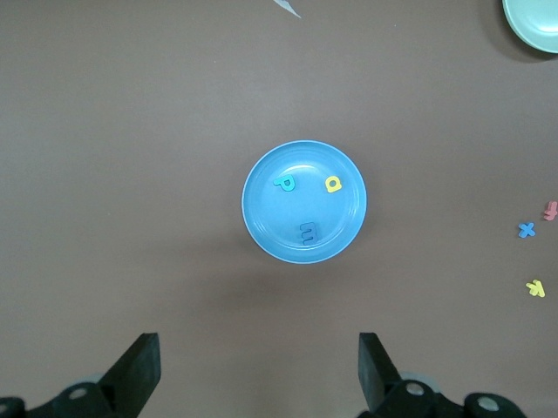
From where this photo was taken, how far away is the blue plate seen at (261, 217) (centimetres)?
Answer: 54.6 cm
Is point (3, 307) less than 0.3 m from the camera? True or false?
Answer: false
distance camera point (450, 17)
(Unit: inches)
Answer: 20.6 in
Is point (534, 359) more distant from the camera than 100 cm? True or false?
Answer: false
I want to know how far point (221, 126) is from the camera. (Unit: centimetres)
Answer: 53.4 cm
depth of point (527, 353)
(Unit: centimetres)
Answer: 62.2 cm
